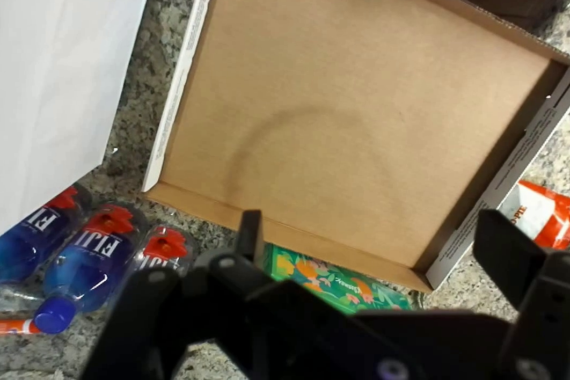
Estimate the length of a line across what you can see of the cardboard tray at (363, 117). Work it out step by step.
Real size: about 39.6 cm
Edge pixels: (178, 59), (522, 172)
Size in the image = sqrt((522 - 178)^2 + (172 - 59)^2) = 362 px
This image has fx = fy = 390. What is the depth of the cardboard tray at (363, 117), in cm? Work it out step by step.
Distance from the camera = focal length * real size / size in the image = 390 * 39.6 / 362 = 42.7 cm
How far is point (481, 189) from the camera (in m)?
0.496
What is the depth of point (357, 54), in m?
0.428
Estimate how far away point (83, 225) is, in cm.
44.3
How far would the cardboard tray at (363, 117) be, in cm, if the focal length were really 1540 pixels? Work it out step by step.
Distance from the camera = focal length * real size / size in the image = 1540 * 39.6 / 362 = 168.5 cm
